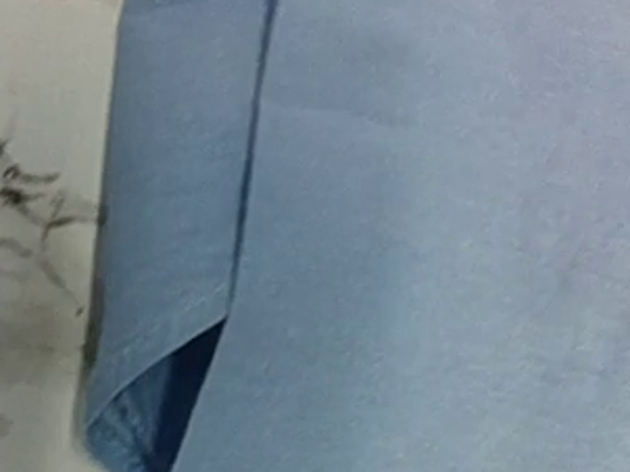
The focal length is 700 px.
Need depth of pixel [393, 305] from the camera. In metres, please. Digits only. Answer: 0.143
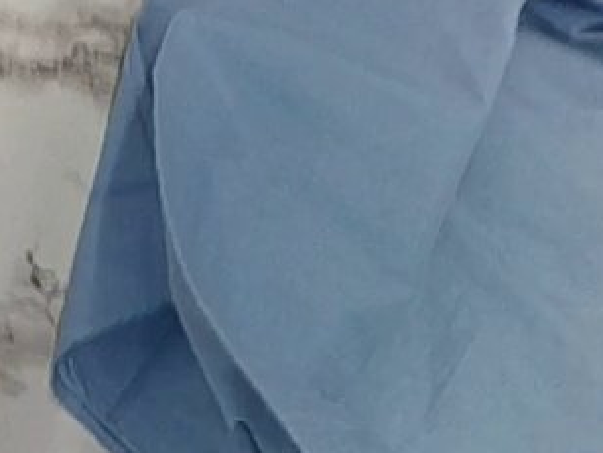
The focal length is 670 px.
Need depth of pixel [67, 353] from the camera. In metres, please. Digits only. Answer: 0.254
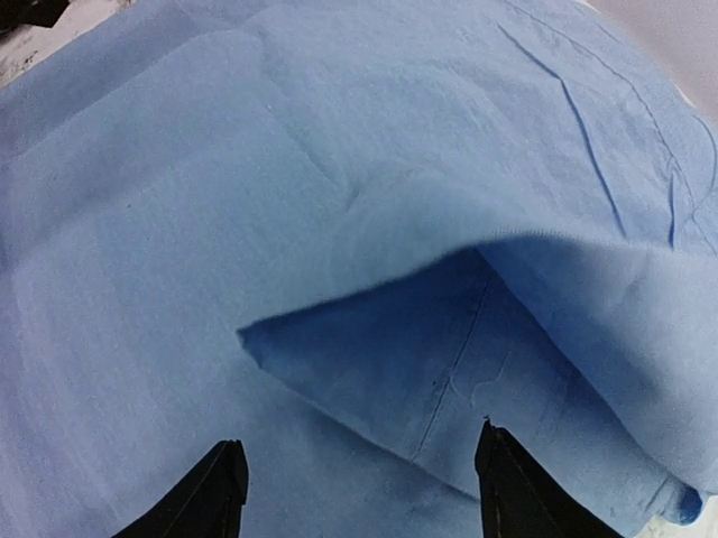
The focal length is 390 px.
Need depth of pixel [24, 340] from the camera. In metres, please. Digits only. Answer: 0.133
